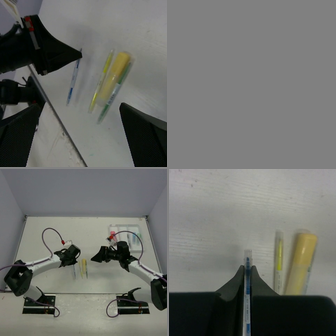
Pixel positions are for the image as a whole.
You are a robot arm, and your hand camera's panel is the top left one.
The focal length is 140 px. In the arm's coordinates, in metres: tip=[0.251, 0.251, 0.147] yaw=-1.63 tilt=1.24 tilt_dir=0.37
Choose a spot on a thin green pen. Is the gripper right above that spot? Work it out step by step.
Thin green pen: at (113, 99)
Where the gripper would land: (140, 104)
Gap right in the picture ≈ -0.055 m
Gap up in the picture ≈ 0.011 m
Picture right, in the arm's axes = (cos(yaw), sin(yaw)) = (cos(-1.63), sin(-1.63)) = (-0.059, -0.998)
Picture up, in the arm's axes = (-sin(yaw), cos(yaw)) = (0.998, -0.059)
Move = gap right * picture right + gap up * picture up = -0.055 * (-0.059, -0.998) + 0.011 * (0.998, -0.059) = (0.014, 0.054) m
Target = tip + move = (0.251, 0.251) + (0.014, 0.054) = (0.265, 0.305) m
Length of the move = sqrt(0.014^2 + 0.054^2) = 0.056 m
Lined up (within 0.02 m)? 0.056 >= 0.02, so no
